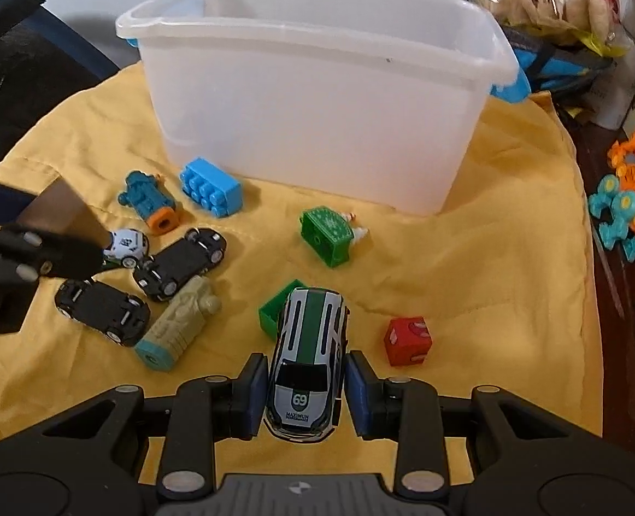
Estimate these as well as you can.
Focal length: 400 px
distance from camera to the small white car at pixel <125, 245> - 248 mm
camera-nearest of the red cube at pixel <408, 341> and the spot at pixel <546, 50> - the red cube at pixel <408, 341>
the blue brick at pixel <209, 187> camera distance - 275 mm
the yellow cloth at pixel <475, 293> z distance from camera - 239 mm
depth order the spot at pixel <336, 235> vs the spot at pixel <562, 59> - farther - the spot at pixel <562, 59>
